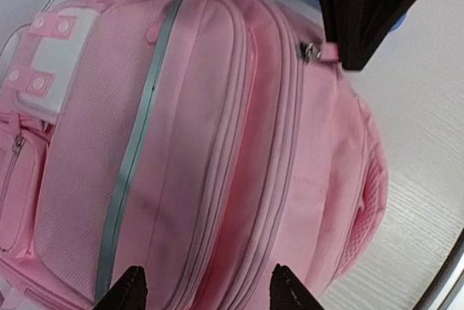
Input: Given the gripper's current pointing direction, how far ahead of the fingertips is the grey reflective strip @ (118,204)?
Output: Roughly 66 mm
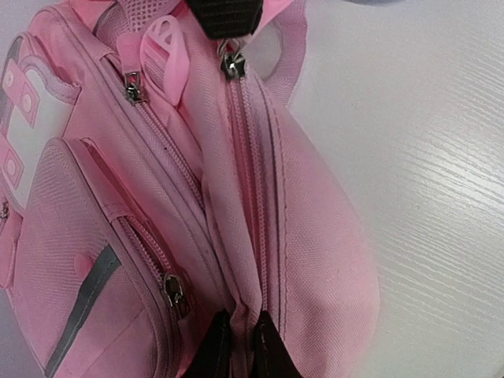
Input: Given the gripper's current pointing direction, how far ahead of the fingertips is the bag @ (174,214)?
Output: Roughly 21 mm
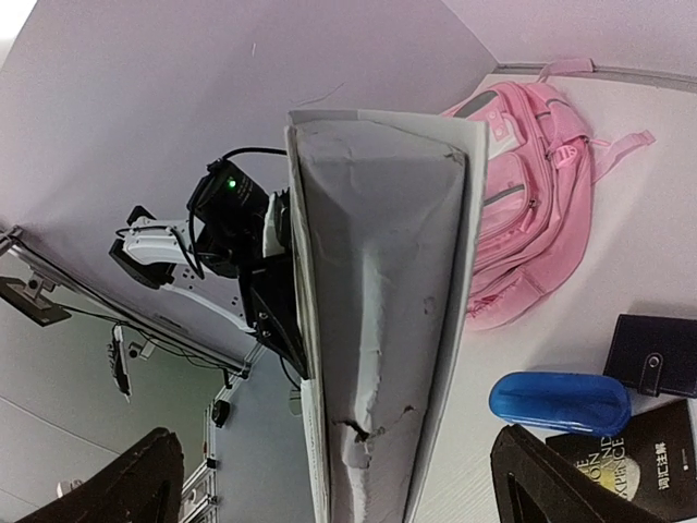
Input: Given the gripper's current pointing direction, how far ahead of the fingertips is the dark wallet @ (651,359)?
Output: Roughly 132 mm
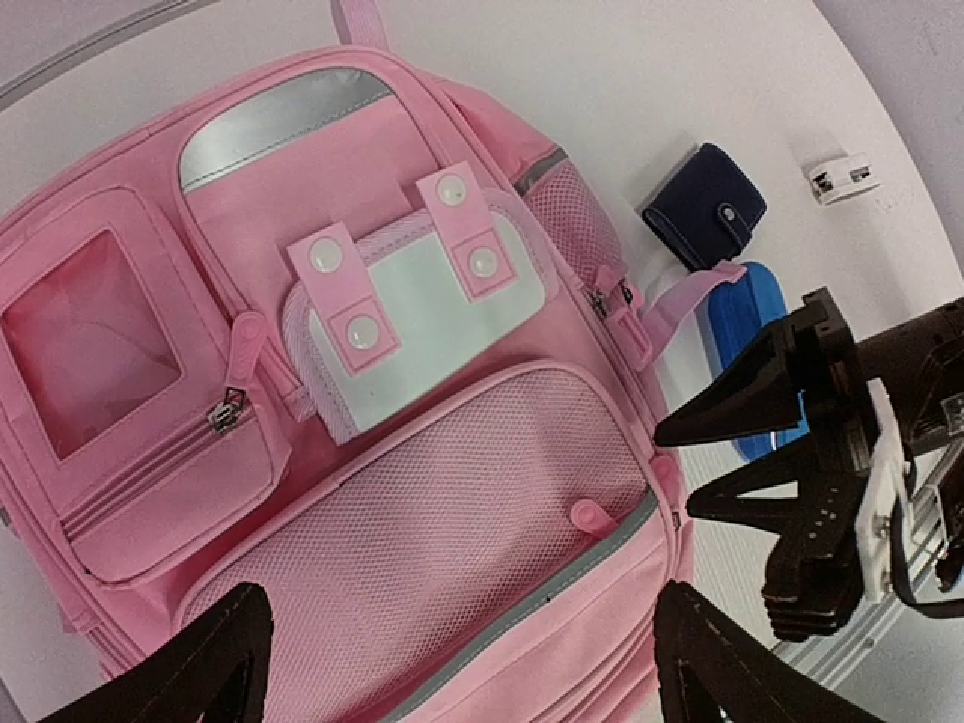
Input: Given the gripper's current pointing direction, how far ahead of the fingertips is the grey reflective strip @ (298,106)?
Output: Roughly 176 mm
